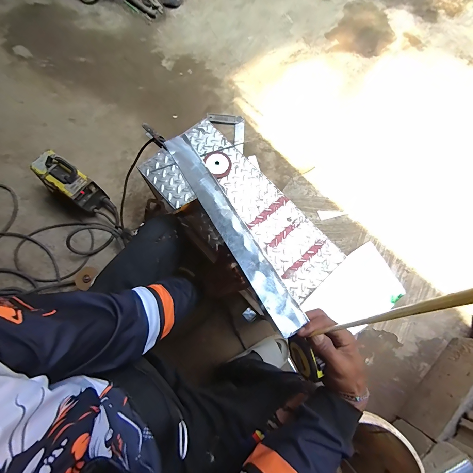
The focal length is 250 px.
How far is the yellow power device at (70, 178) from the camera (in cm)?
97.0
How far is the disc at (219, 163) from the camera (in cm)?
82.3
